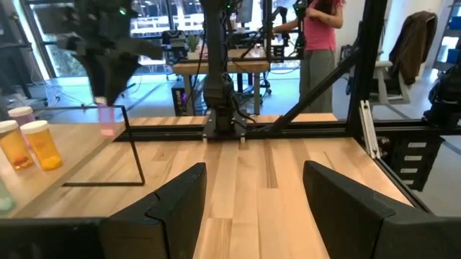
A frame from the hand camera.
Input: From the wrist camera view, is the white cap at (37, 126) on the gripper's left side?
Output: Yep
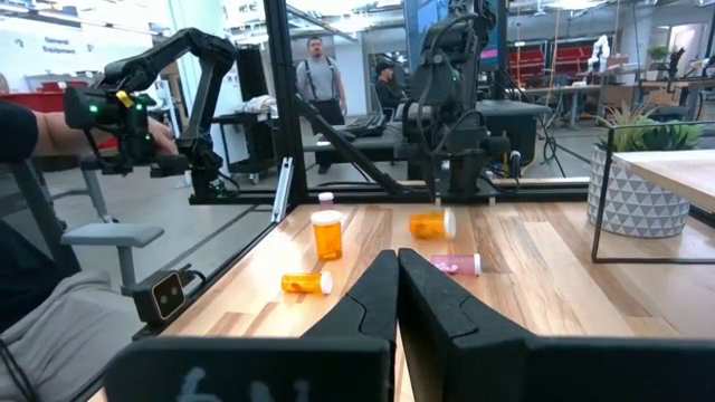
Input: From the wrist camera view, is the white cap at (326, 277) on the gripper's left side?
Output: Yep
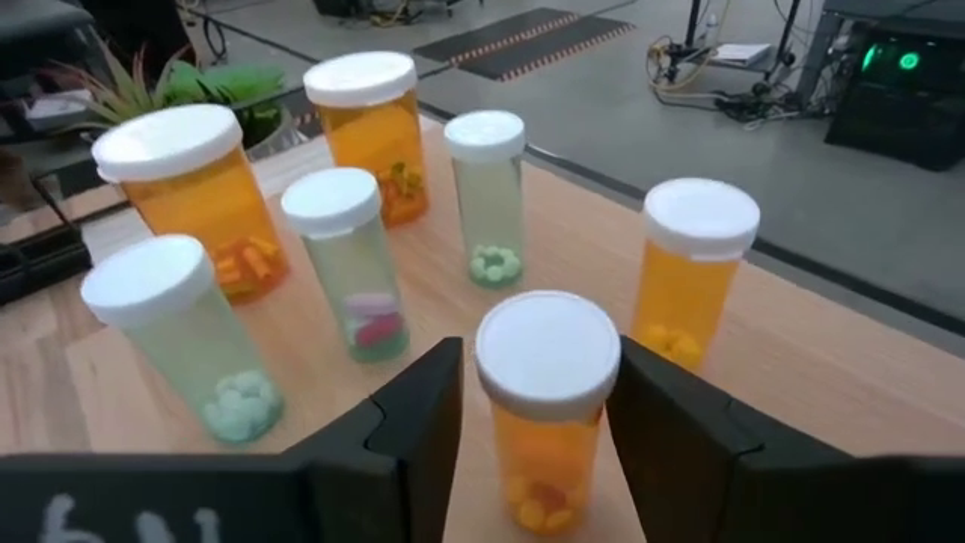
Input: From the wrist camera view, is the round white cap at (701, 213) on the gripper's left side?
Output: Nope
